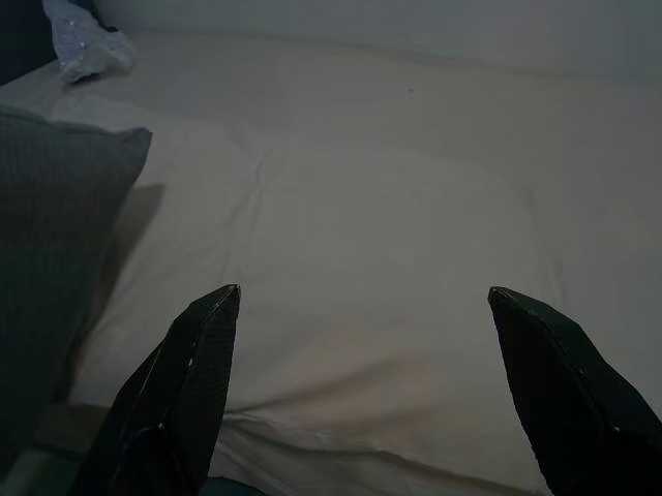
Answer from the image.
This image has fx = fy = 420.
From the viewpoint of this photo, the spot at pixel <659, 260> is 50.9 centimeters away.
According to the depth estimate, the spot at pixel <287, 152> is 49.0 centimeters from the camera.
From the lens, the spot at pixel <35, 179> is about 25.5 centimeters away.
